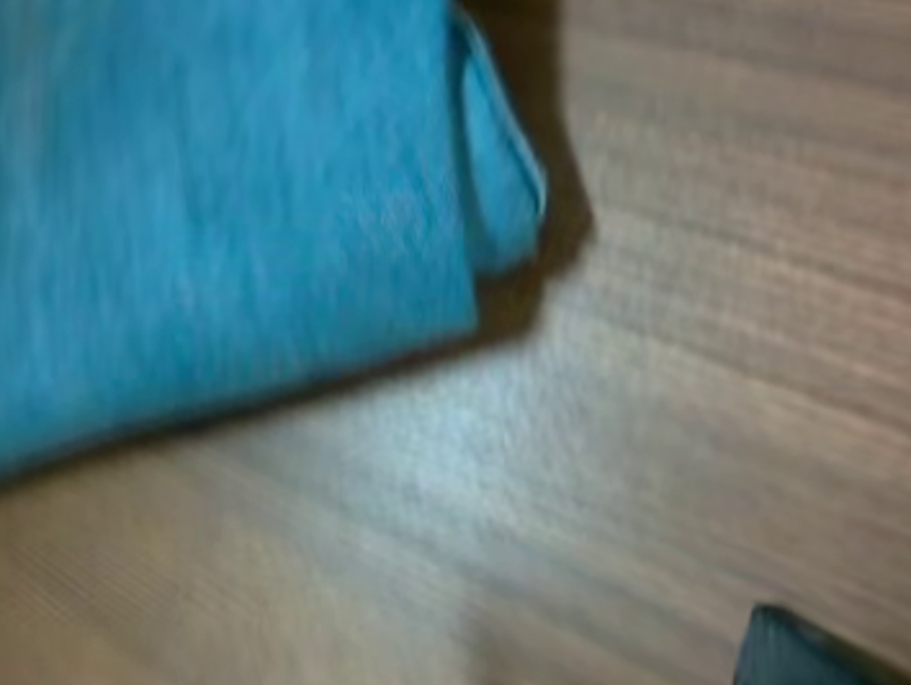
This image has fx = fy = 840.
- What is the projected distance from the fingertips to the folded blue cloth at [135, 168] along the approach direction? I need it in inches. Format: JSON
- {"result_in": 6.2}
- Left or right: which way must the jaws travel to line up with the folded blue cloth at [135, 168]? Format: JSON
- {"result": "left"}
